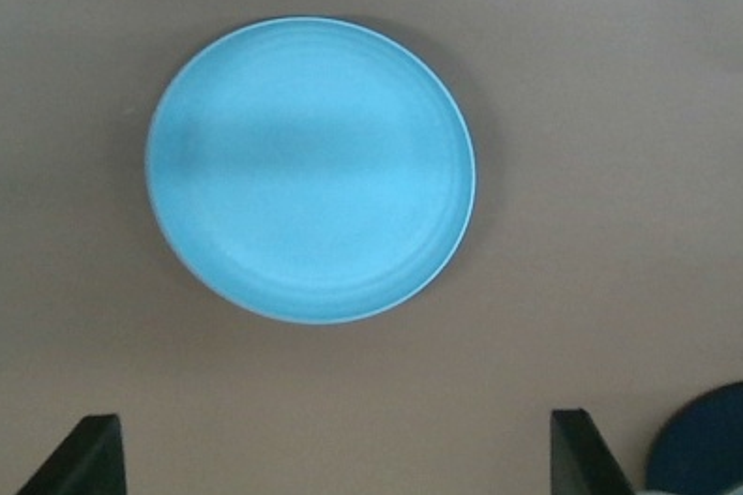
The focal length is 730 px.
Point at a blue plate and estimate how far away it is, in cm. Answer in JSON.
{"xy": [310, 158], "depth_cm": 45.9}
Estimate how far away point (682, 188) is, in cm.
46.2
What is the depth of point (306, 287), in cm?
48.4
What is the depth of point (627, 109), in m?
0.45
